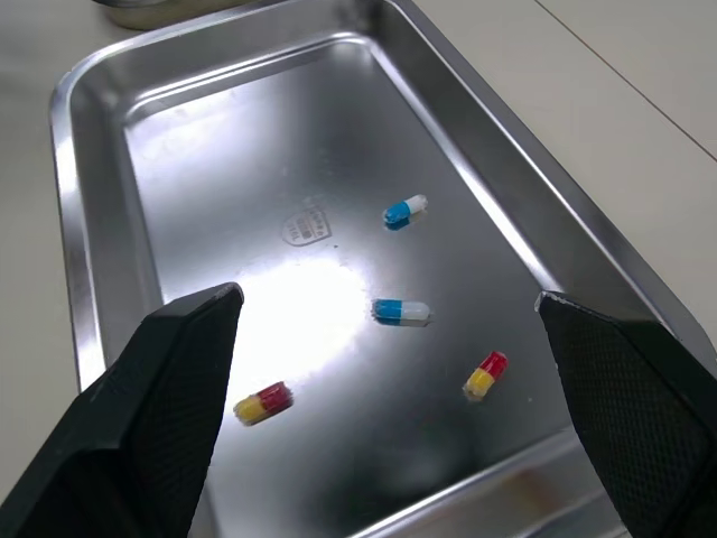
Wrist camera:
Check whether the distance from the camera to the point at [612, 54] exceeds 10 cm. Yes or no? Yes.
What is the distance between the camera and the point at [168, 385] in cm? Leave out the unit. 6
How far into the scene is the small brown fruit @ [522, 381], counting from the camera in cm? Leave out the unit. Not in this picture.
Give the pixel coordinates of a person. Not found.
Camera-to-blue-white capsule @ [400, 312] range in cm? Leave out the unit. 19
